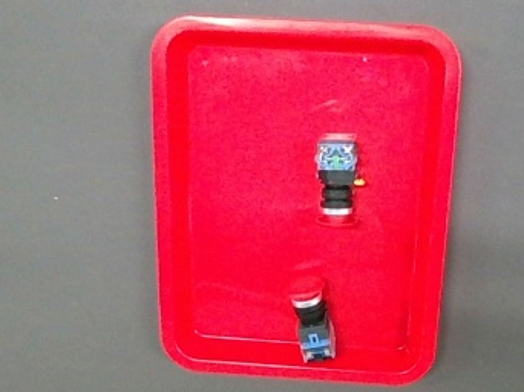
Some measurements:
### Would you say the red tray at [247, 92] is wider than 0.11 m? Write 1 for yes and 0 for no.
1

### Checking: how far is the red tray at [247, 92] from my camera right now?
53.8 cm

